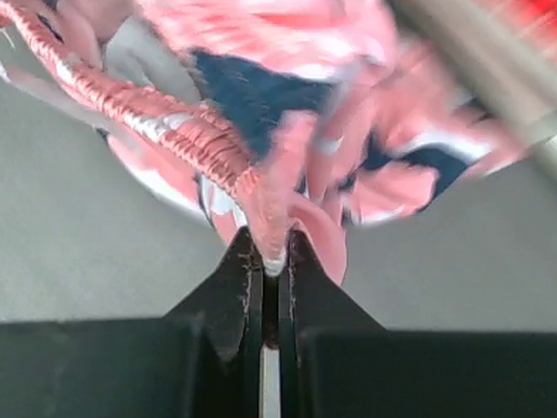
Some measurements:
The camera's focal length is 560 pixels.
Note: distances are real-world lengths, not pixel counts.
What's the as-the-crow-flies distance from pixel (421, 289) to pixel (515, 258)? Roughly is fine. about 9cm
What's the as-the-crow-flies distance from pixel (507, 228) to pixel (448, 83)? Roughly is fine. about 14cm
What's the as-the-crow-flies distance from pixel (73, 137) to pixel (505, 95)? Roughly is fine. about 31cm
What depth would a depth sensor at the camera report for pixel (515, 258)? Roughly is fine. about 47cm
Range to pixel (49, 206)? Roughly is fine. about 40cm
